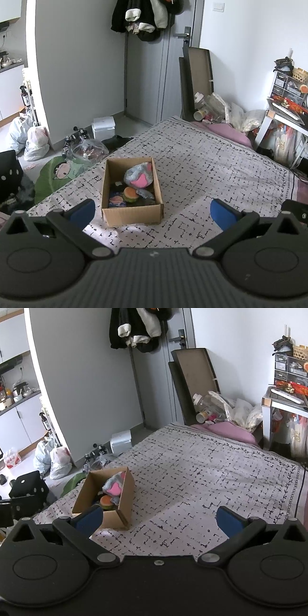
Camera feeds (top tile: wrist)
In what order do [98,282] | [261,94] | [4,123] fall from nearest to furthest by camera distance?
[98,282] < [261,94] < [4,123]

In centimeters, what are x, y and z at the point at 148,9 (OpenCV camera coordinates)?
(-4.0, -107.4, 99.0)

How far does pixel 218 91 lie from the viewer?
1225 millimetres

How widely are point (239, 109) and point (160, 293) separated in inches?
47.30

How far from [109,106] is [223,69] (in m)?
1.16

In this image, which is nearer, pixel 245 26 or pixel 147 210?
pixel 147 210

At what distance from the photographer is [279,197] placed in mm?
552

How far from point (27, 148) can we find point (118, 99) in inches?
41.02

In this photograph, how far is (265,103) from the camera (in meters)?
1.02

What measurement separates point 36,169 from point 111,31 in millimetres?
1364

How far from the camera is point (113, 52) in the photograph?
1.44m

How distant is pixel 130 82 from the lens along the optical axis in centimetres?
172.4

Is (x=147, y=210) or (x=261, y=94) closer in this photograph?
(x=147, y=210)

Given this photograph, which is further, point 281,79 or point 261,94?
point 261,94

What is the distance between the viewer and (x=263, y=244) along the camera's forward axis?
0.181ft

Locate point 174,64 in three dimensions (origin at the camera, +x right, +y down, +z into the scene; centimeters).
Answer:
(17.1, -75.5, 133.6)

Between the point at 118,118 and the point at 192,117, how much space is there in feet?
3.48

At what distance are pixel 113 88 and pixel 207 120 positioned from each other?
1.08m

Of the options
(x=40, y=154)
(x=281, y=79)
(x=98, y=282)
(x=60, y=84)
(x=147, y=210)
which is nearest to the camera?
(x=98, y=282)

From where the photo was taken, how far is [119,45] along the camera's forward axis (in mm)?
1452

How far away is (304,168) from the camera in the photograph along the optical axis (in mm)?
866

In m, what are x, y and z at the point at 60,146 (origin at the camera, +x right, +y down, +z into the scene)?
(-0.836, -0.075, 1.425)

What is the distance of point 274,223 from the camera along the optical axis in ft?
0.23
